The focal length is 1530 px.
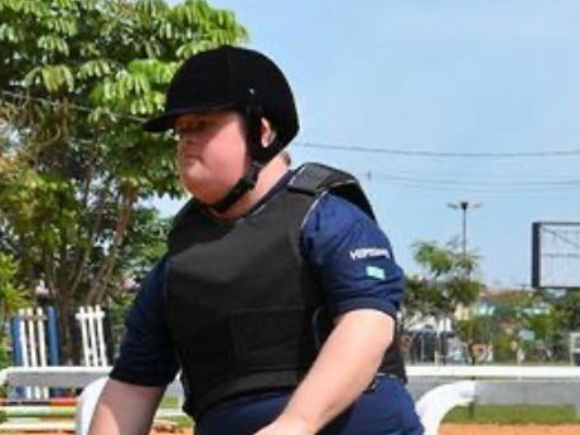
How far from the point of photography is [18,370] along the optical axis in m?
13.9

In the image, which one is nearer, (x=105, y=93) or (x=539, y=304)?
(x=105, y=93)

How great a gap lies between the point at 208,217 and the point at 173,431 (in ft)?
44.7

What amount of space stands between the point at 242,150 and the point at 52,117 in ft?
86.6

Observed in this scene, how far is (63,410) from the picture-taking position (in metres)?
16.7

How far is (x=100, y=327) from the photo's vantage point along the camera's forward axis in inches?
931

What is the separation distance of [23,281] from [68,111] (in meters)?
3.43

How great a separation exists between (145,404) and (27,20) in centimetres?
2599

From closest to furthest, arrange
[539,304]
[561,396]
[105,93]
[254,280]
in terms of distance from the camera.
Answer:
[254,280] < [561,396] < [105,93] < [539,304]

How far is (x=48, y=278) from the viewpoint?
102 feet

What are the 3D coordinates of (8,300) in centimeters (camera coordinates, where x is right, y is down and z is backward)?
(-279, 82, -1502)

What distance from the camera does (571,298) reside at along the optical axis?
2390 inches

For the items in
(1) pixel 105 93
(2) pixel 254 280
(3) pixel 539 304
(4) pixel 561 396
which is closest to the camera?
(2) pixel 254 280

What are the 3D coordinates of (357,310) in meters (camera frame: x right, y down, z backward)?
(0.15, 0.21, -3.42)

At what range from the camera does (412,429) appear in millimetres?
3649

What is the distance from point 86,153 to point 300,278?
91.0 ft

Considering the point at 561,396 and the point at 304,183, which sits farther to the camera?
the point at 561,396

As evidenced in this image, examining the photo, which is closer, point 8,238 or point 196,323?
point 196,323

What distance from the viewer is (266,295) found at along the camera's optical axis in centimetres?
352

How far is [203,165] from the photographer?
359cm

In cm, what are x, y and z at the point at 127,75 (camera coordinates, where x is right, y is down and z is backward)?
(-308, -270, -2894)

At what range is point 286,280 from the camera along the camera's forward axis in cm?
352

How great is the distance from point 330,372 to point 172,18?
27.3 metres
